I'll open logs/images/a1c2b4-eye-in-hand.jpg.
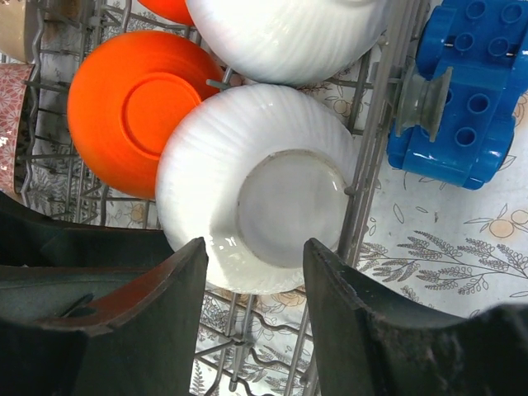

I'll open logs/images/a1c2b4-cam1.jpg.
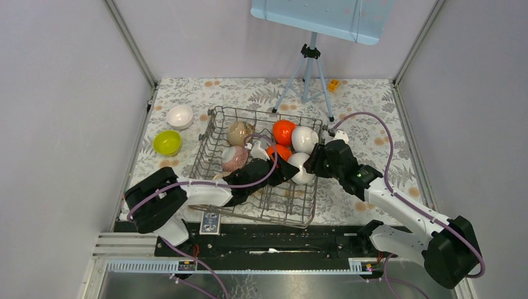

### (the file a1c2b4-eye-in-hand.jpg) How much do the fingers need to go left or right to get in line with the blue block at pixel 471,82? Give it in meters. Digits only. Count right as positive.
+0.107

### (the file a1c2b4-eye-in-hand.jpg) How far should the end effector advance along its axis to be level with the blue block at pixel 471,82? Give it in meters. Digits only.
0.074

